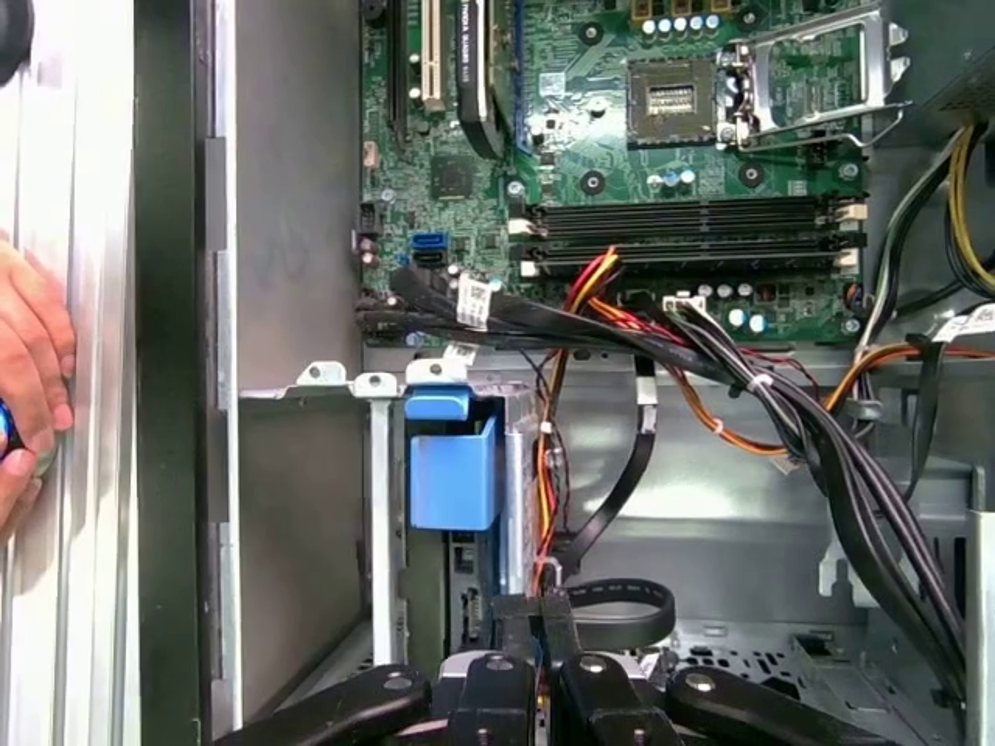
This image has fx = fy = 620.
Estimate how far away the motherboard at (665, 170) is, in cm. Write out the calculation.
Actual size ≈ 24.3 cm
Endpoints: (363, 168), (865, 172)
Size in the image = √((865 − 363)² + (172 − 168)²) = 502 px
Distance from the camera = focal length × actual size ÷ size in the image = 620 × 24.3 ÷ 502 = 30.0 cm
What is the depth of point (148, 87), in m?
0.17
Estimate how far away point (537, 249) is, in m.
0.29
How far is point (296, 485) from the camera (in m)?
0.26
